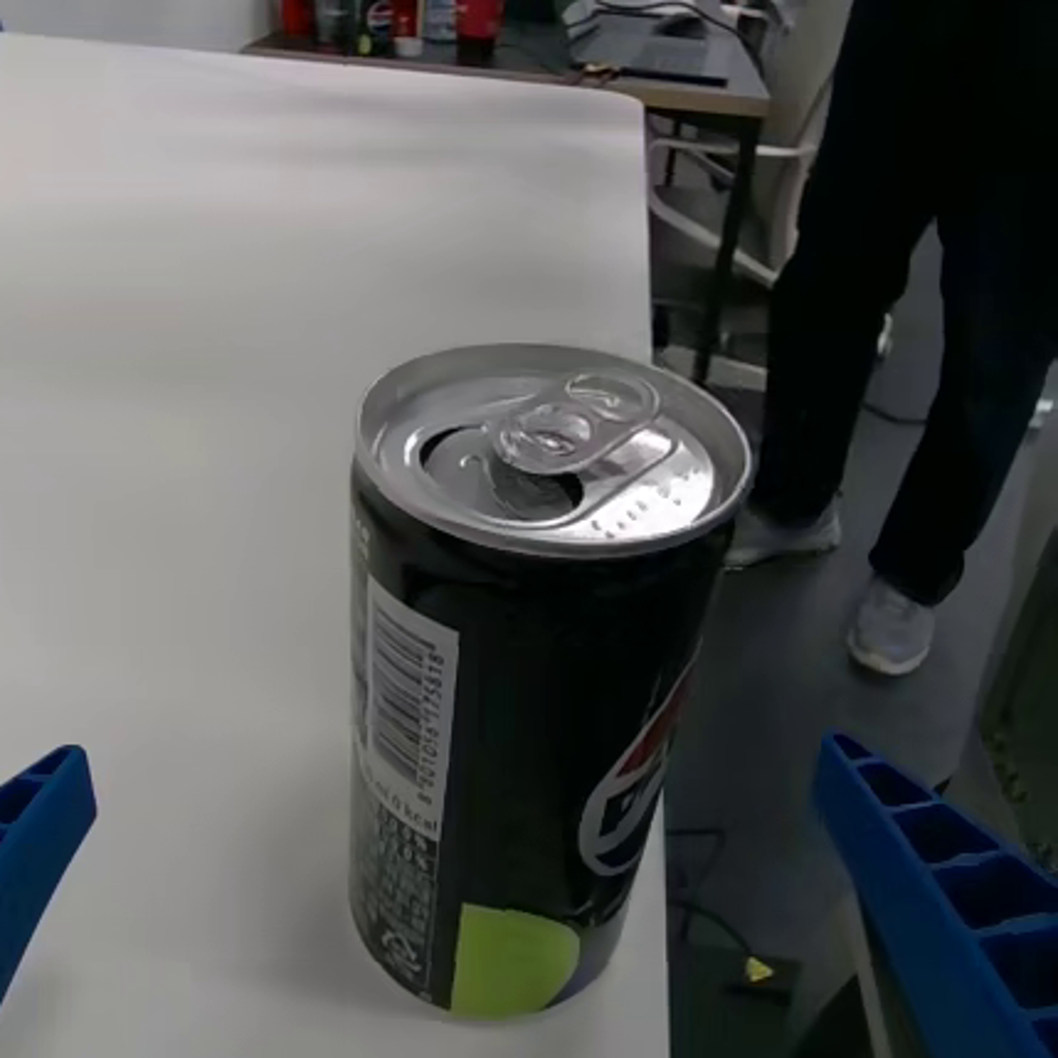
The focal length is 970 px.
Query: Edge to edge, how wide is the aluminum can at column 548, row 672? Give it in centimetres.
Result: 4.8 centimetres
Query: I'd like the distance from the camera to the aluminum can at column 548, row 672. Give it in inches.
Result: 4.7 inches
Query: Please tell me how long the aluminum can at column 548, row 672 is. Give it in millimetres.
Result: 112 millimetres
